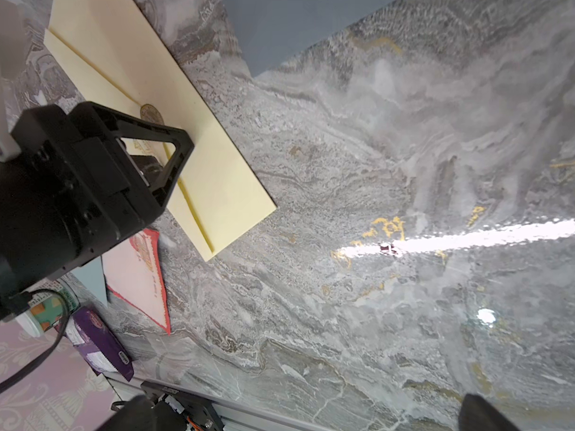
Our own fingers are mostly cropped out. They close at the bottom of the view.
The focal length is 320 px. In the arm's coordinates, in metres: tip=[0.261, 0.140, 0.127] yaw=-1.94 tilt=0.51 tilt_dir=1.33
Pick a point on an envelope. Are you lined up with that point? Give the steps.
Envelope: at (102, 41)
Spot straight below the gripper: (406, 229)
Error right in the picture ≈ -0.242 m
Error up in the picture ≈ 0.088 m
Picture right, in the arm's axes = (cos(yaw), sin(yaw)) = (cos(-1.94), sin(-1.94)) = (-0.361, -0.933)
Picture up, in the arm's axes = (-sin(yaw), cos(yaw)) = (0.933, -0.361)
Move = error right · picture right + error up · picture up = -0.242 · (-0.361, -0.933) + 0.088 · (0.933, -0.361) = (0.169, 0.194) m
Target = tip + move = (0.261, 0.140) + (0.169, 0.194) = (0.430, 0.334) m
Distance to move = √(0.169² + 0.194²) = 0.257 m
Lined up (within 0.02 m)? 0.257 ≥ 0.02, so no
